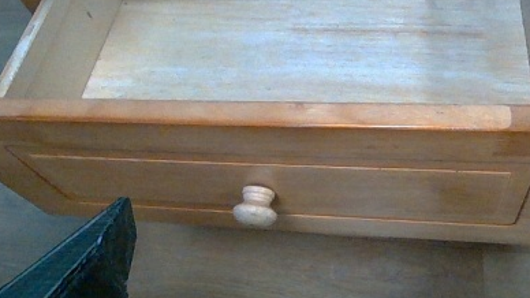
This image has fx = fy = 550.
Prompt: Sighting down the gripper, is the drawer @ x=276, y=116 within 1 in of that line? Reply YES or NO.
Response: NO.

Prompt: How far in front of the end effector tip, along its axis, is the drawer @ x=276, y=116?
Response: 130 mm.

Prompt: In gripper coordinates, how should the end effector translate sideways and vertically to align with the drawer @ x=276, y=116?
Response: 20 mm to the left, 64 mm down.

